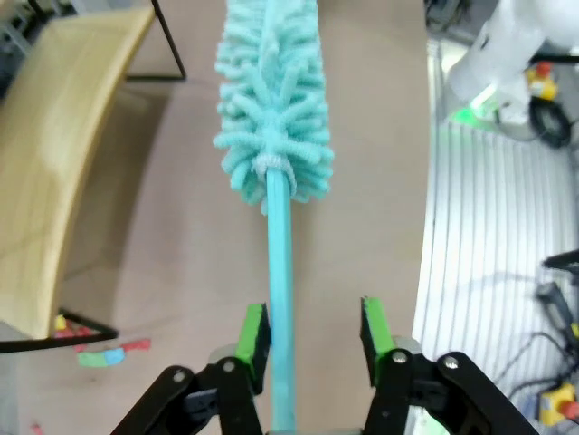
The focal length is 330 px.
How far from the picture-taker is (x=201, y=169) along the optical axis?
45.2cm

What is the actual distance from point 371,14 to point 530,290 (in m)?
0.640

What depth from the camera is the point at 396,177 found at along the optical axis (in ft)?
1.490

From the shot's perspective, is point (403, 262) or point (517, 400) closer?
point (403, 262)

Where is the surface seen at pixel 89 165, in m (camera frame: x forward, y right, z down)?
(0.290, -0.209, -0.059)

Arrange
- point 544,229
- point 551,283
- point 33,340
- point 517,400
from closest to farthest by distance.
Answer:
point 33,340 < point 517,400 < point 551,283 < point 544,229

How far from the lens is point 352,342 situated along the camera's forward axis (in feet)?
1.327

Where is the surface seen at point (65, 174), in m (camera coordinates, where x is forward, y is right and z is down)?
(0.278, -0.232, -0.049)

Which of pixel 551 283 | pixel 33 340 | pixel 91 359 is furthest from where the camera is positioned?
pixel 551 283

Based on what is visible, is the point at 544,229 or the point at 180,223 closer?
the point at 180,223

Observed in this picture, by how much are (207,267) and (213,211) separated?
0.251 feet

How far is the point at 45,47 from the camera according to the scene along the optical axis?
0.318 meters

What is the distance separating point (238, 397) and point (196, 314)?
1.129 ft

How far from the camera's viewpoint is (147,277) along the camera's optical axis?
1.369 ft

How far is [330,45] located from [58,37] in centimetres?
43.6

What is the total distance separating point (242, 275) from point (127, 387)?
0.236 m

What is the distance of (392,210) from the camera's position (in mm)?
443

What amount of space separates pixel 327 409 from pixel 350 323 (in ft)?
0.398

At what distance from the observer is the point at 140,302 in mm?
409

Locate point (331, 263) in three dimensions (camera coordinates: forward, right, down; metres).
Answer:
(0.427, 0.052, 0.053)

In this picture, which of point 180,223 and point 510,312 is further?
point 510,312

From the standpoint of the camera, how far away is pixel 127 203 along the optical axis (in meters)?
0.440

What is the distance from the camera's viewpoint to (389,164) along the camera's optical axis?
0.459 meters
